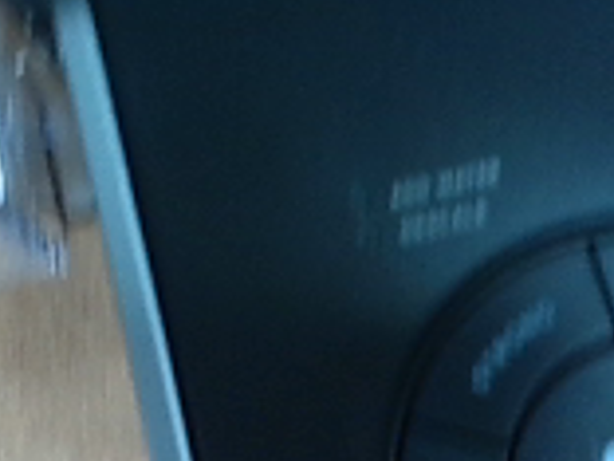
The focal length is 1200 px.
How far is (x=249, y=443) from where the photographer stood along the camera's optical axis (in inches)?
5.89

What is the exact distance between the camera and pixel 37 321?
1.498 ft

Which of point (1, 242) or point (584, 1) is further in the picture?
point (1, 242)

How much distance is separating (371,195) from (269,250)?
0.59 inches

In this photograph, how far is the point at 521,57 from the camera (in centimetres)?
15.8

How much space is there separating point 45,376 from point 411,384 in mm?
324

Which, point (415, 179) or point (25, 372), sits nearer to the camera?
point (415, 179)

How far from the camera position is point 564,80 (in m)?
0.158

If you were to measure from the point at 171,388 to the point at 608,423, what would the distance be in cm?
5.4

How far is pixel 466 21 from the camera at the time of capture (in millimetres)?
159

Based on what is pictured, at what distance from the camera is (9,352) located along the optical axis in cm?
45.5

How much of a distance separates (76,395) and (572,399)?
32.7 centimetres

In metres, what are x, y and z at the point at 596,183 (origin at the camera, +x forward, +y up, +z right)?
(0.155, 0.006, 0.037)

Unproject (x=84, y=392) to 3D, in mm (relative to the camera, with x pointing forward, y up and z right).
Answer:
(453, -59, -82)

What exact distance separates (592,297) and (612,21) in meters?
0.037

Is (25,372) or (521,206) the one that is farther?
(25,372)

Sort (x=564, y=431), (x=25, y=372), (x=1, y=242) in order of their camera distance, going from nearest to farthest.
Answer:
(x=564, y=431), (x=1, y=242), (x=25, y=372)

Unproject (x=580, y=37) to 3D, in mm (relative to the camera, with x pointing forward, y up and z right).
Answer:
(159, 26, 36)

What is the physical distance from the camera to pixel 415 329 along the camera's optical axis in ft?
0.498

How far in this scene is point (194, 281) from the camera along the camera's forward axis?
15.3 centimetres

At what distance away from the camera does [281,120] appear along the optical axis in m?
0.157

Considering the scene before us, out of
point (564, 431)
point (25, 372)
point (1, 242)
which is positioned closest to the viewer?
point (564, 431)

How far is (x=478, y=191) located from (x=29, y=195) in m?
0.152
